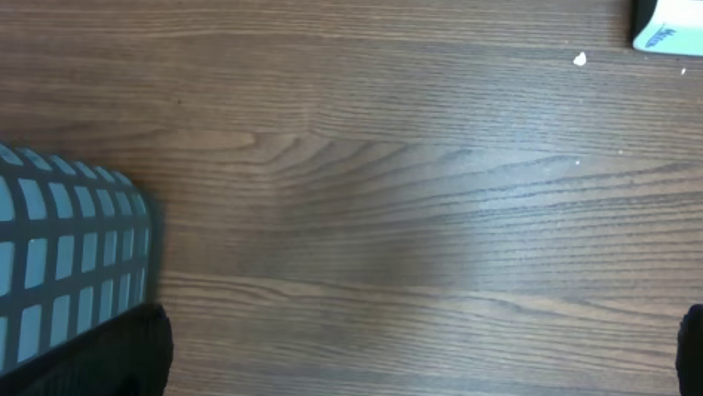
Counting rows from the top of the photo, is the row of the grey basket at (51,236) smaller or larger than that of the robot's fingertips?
Smaller.
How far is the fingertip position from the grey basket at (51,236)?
10.0 in.
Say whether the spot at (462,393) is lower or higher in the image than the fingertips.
Lower.
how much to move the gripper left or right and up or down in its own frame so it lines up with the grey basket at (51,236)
7.7 in to the left, then 3.0 in down.
